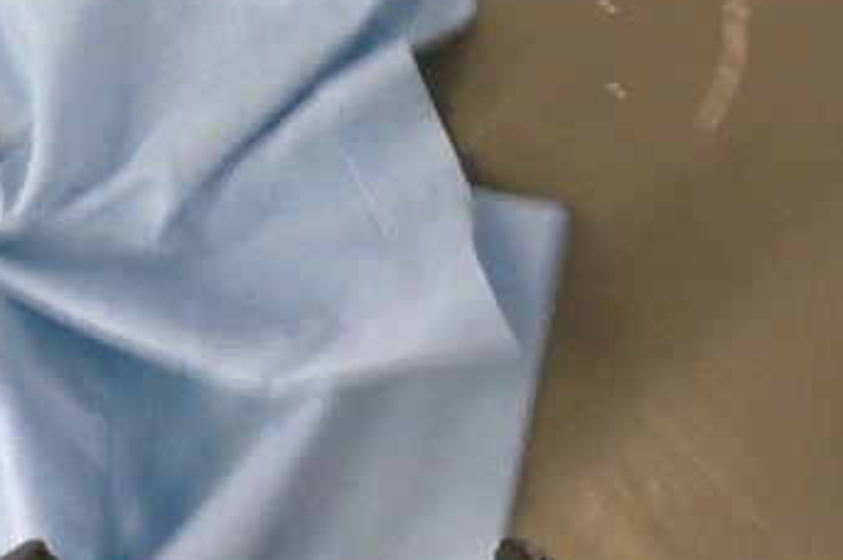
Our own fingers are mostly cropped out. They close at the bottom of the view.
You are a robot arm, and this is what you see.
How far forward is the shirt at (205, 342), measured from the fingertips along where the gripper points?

9.2 cm

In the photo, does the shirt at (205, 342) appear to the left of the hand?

Yes

